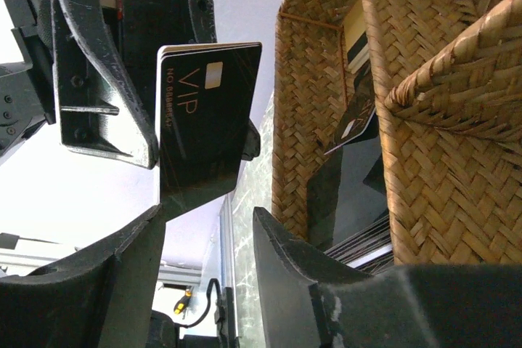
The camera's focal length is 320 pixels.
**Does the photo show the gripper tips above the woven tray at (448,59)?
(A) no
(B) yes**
A

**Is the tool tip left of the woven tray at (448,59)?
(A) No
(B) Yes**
B

